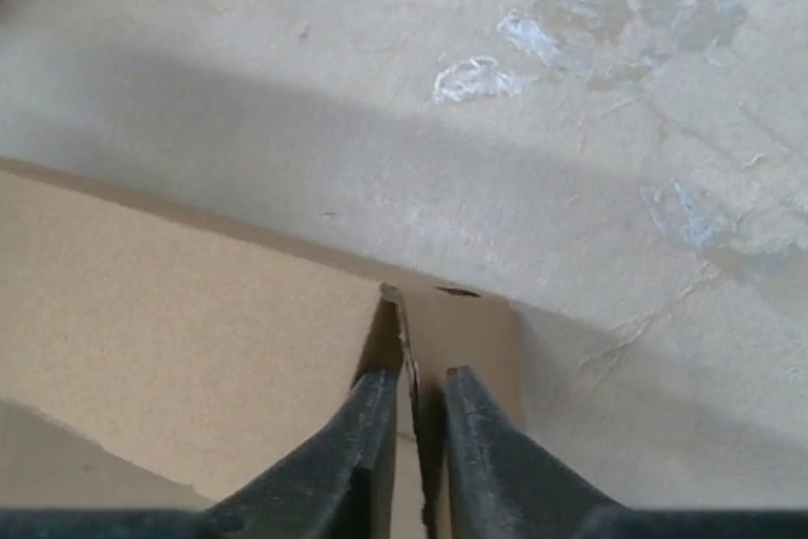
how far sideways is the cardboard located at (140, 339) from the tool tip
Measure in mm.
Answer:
left: 58
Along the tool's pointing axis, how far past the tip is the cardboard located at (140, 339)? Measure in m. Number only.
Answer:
0.010
